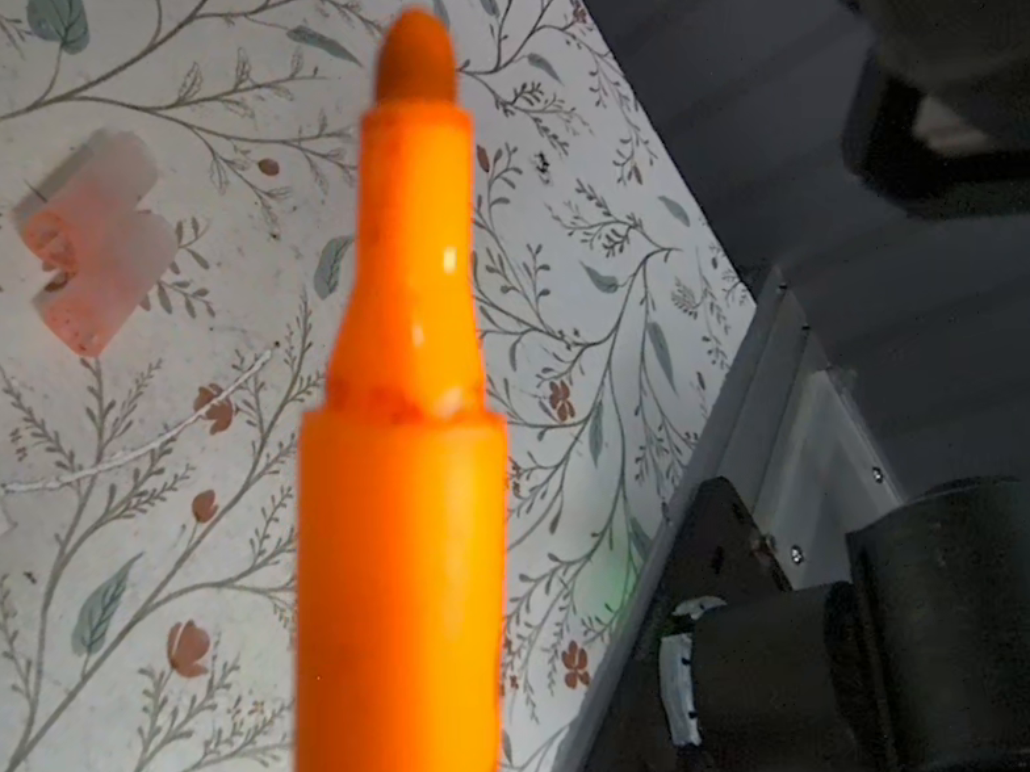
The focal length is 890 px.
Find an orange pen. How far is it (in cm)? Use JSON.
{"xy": [396, 554], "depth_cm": 5.7}
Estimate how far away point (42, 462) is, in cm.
19.3
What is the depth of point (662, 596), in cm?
33.2
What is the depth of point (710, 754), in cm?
29.7
